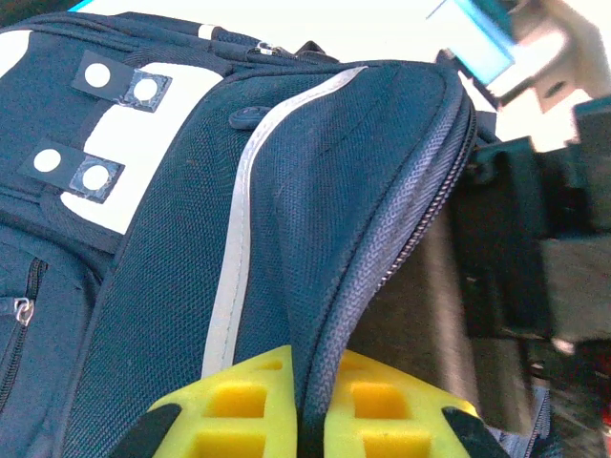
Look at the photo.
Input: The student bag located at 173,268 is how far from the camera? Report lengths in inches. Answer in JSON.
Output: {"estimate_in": 5.0}
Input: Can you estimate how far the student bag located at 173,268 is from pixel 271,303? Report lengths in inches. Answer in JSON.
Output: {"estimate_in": 1.6}
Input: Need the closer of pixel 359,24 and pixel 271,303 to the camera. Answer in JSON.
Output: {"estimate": "pixel 271,303"}
